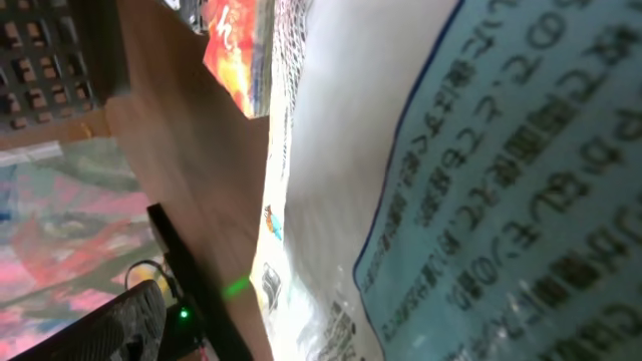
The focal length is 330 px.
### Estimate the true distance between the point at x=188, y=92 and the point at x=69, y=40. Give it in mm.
205mm

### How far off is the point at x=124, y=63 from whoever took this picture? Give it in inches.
15.1in

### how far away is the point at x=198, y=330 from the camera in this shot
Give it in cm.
40.0cm

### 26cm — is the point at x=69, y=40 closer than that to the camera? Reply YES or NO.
NO

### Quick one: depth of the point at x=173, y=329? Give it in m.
0.390m

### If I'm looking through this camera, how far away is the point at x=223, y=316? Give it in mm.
388mm

